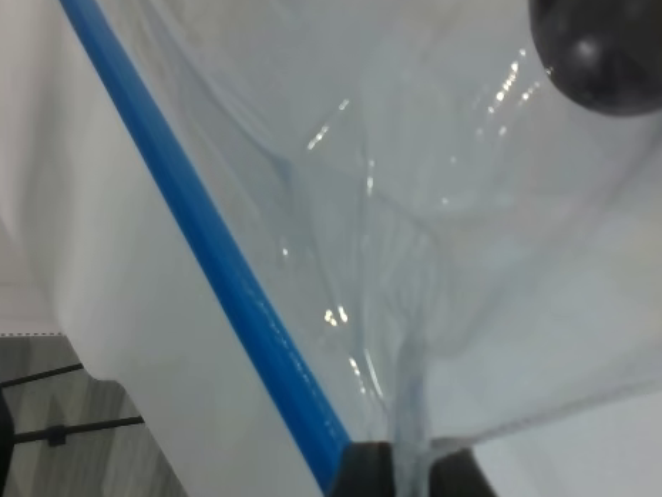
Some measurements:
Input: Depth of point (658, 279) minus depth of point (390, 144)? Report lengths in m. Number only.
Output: -0.085
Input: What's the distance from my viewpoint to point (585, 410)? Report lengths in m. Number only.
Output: 0.233
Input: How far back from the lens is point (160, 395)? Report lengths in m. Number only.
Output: 0.449
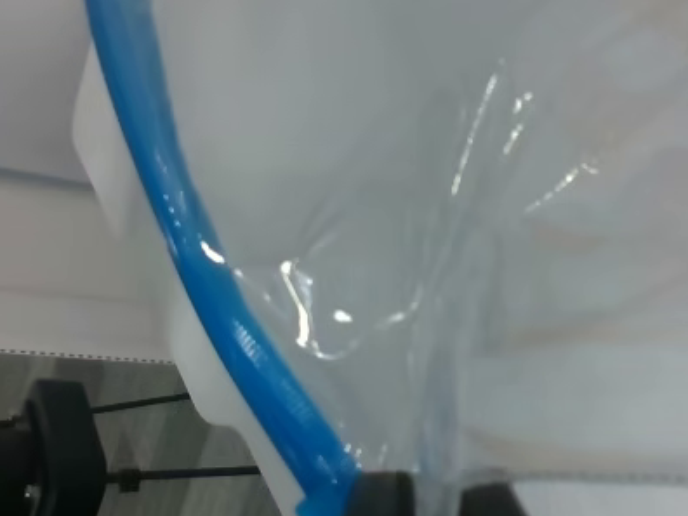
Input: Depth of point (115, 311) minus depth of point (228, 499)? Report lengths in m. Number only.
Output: -0.765
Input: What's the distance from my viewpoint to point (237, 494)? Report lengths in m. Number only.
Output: 2.010
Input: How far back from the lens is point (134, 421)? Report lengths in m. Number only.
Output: 2.640
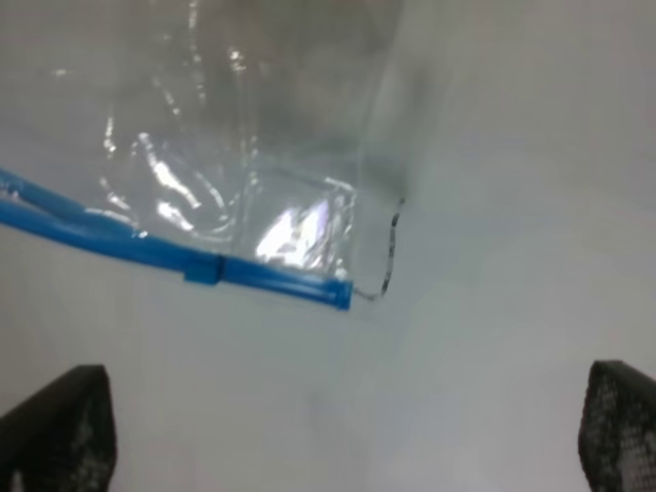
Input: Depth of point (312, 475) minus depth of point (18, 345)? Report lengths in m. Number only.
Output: -0.093
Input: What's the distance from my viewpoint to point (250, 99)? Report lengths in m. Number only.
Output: 0.258
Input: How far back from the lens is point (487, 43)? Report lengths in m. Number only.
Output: 0.209
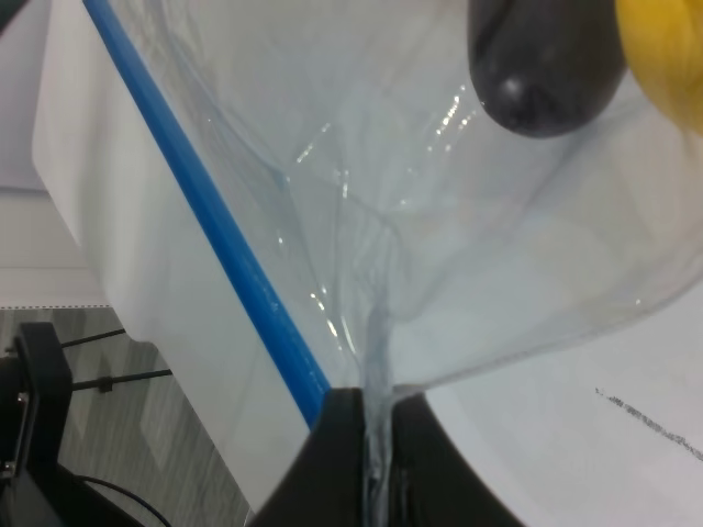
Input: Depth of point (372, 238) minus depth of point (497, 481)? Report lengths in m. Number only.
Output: 0.051
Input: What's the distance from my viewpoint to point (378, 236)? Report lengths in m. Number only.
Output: 0.291
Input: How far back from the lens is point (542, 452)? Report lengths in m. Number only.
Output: 0.228
